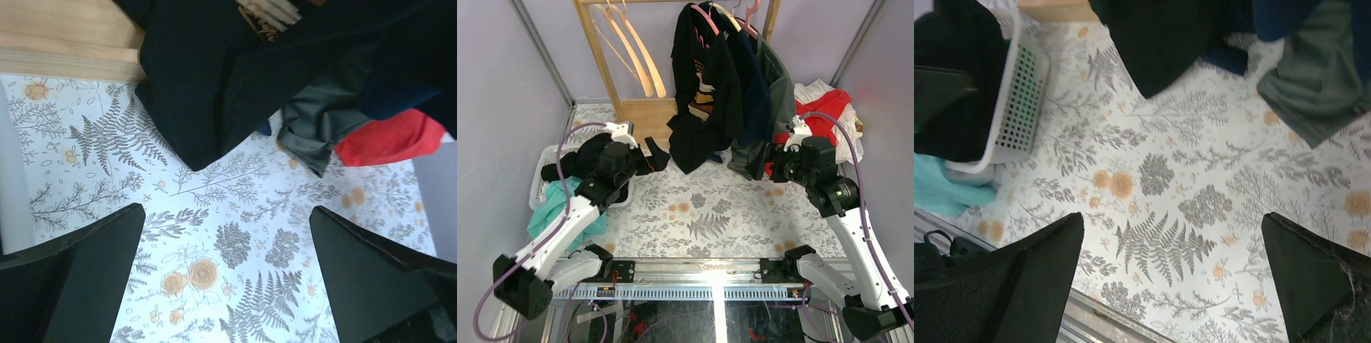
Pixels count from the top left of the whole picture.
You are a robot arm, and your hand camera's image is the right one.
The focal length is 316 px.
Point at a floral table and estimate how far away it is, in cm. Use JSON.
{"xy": [1235, 165], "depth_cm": 41.5}
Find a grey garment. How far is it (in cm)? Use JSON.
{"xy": [1333, 77], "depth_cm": 34.4}
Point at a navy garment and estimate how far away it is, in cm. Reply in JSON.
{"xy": [1280, 10], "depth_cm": 22.4}
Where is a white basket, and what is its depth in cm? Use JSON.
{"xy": [1022, 101], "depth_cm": 52.3}
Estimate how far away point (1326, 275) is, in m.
0.09
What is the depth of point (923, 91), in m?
0.27
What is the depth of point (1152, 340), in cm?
43.5
